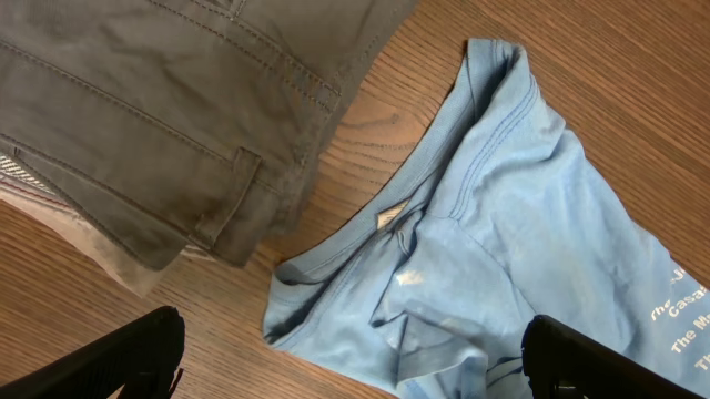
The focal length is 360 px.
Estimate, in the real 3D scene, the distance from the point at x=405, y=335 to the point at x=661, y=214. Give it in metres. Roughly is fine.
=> 0.22
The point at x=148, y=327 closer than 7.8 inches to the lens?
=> Yes.
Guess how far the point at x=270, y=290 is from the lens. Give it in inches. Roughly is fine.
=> 10
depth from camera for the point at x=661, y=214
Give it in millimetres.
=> 276
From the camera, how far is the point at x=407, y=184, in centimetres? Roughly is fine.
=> 25
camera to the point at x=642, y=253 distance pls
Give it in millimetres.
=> 258
